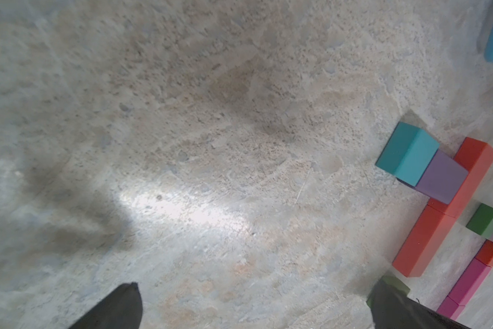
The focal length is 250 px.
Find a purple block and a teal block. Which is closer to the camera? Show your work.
Purple block: at (442, 179), depth ≈ 17.6 cm
Teal block: at (407, 154), depth ≈ 14.8 cm
Depths: 14.8 < 17.6
Closer to the camera: teal block
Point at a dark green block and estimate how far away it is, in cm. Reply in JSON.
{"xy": [487, 218], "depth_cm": 25.9}
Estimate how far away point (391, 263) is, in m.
0.222
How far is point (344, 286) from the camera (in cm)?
19.9
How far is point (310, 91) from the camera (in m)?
0.118
